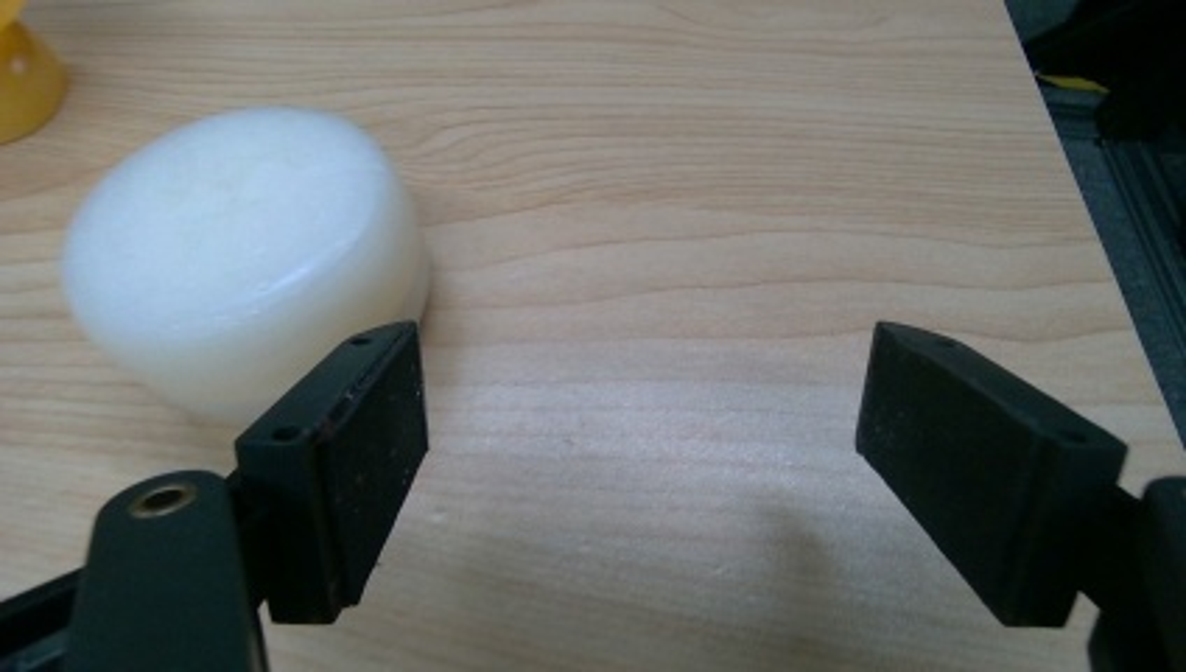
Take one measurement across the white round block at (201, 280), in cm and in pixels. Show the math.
Physical size ≈ 6.1 cm
Edges: (98, 344), (389, 166)
Size in pixels = √((389 − 98)² + (344 − 166)²) = 341 px
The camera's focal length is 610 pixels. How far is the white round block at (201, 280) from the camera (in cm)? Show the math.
Distance = focal length × physical size ÷ size in pixels = 610 × 6.1 ÷ 341 = 10.9 cm
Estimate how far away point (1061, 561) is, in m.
0.07
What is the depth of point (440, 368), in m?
0.14
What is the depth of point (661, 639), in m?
0.11
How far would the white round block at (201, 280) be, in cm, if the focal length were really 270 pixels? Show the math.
Distance = focal length × physical size ÷ size in pixels = 270 × 6.1 ÷ 341 = 4.8 cm
